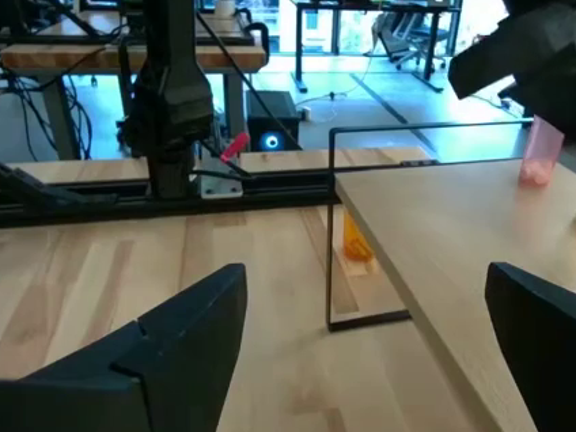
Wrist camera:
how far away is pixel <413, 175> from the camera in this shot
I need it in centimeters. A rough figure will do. Estimated at 32 cm.
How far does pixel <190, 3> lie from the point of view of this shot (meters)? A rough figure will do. Depth: 0.46 m.
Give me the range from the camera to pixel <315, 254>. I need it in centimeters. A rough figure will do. That's 48 cm.
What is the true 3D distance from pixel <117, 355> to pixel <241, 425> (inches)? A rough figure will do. ~11 in
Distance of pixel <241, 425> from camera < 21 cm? No
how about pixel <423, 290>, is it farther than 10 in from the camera No
